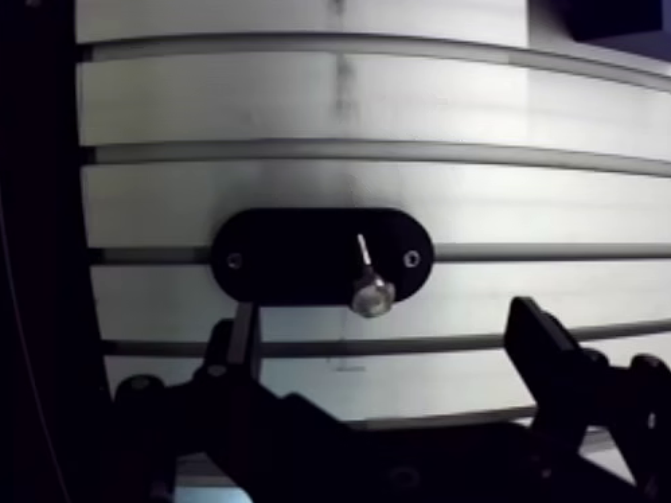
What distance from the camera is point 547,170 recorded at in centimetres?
24.8

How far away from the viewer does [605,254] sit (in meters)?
0.272

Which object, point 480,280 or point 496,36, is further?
point 480,280

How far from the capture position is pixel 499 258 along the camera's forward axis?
0.263m

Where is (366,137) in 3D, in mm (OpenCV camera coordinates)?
(15, -52, 234)

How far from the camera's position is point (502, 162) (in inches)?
9.88

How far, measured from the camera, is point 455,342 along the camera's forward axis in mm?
273

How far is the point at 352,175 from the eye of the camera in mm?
239

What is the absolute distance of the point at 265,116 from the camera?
0.743 ft

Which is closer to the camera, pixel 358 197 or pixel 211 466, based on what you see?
pixel 358 197

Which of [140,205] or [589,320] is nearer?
[140,205]

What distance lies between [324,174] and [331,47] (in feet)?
0.196

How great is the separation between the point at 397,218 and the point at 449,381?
0.100 metres

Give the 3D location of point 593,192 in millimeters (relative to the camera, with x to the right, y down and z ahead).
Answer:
(141, -32, 255)

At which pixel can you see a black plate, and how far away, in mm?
(266, 257), 229 mm

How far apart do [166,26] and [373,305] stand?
15.3cm

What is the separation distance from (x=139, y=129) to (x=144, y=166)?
1.7 centimetres

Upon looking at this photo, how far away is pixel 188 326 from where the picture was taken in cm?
24.9

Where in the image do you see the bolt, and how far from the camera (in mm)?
[370, 288], 196 mm
